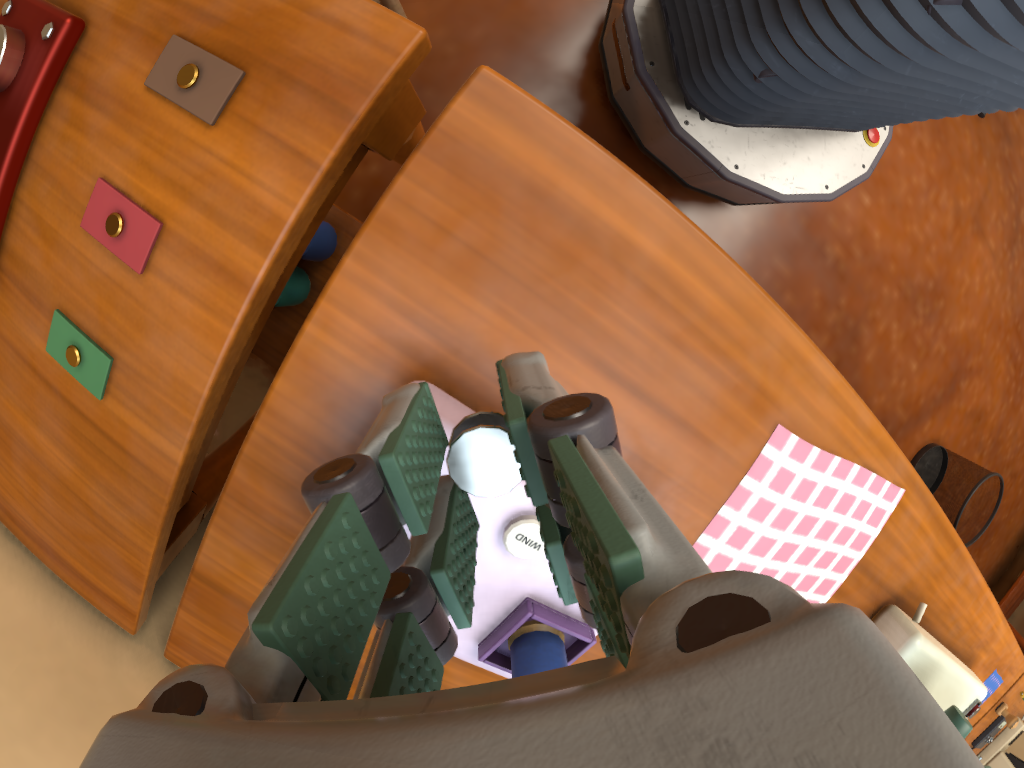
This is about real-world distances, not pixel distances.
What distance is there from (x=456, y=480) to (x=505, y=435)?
0.064 ft

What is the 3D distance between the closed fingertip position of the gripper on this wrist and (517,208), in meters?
0.140

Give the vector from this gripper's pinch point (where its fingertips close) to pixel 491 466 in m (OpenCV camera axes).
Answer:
(0.001, -0.001, 0.009)

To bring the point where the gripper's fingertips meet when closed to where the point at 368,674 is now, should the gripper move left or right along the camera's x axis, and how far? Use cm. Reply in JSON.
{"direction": "left", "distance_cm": 2.0}

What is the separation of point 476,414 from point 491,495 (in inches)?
0.94

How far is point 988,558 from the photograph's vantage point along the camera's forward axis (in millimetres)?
1449

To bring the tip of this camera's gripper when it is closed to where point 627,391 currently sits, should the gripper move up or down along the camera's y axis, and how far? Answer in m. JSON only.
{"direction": "up", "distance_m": 0.021}

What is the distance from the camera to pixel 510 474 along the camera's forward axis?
137 mm

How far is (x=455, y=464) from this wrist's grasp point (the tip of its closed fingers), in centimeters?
1.3

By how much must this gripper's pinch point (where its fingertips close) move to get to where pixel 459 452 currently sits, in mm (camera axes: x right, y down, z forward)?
(-8, -6, 8)

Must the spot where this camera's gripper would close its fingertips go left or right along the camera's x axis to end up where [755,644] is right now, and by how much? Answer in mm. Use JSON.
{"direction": "right", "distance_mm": 25}

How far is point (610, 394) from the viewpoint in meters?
0.248

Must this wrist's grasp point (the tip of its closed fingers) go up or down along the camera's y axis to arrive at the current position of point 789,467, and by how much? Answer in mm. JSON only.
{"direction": "down", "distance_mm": 27}

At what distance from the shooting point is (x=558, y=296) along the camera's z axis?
9.11 inches

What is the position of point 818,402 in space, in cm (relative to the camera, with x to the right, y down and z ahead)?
(18.5, 1.1, 25.7)

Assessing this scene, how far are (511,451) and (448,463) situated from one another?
0.059 feet

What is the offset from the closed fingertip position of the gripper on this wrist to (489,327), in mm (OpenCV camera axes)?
(-4, -52, 108)

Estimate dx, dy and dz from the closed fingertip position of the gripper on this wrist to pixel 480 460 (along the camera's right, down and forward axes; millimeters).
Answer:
(-2, -3, 9)

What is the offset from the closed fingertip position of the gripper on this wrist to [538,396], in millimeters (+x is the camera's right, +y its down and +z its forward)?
(12, -22, -27)

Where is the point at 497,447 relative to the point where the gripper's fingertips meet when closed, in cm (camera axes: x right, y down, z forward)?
(0.3, -0.7, 0.8)
